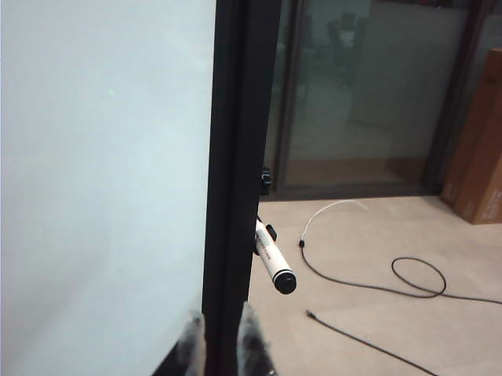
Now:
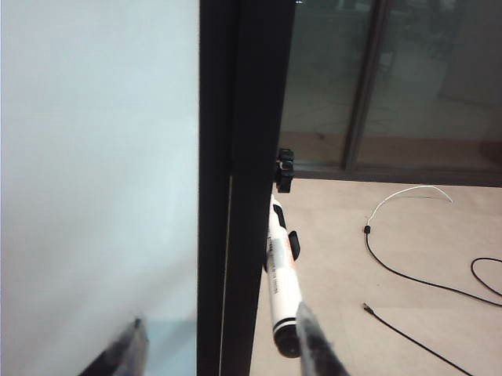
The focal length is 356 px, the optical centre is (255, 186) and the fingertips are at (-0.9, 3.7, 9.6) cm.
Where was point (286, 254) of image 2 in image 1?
[269, 238]
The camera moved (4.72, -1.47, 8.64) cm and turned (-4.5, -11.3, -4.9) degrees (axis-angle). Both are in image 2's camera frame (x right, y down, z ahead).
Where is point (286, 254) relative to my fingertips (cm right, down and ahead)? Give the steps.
Same point in image 1: (269, 238)
Lens distortion: small
Without the rotation = (269, 238) rotated by (4.5, 11.3, 4.9) degrees = (337, 215)
Parallax in x = 337 - 286 = 51 px
Pixels from centre = 337 - 255 = 82 px
Depth = (focal length * move right - pixels from centre * move ahead) / parallax = (356 * 4.72 - 82 * 8.64) / 51 = (1680.32 - 708.48) / 51 = 971.84 / 51 = 19.1 cm
Right of the camera = (x - centre x) * depth / focal length = (286 - 255) * 19.1 / 356 = 1.7 cm
Down from the camera = (y - centre y) * depth / focal length = (254 - 186) * 19.1 / 356 = 3.6 cm
From the fingertips = (right, down, depth) - fingertips = (1.7, 3.6, 19.1) - (-0.9, 3.7, 9.6) = (2.6, -0.1, 9.5) cm
If I closed now, would that point be between the fingertips? no
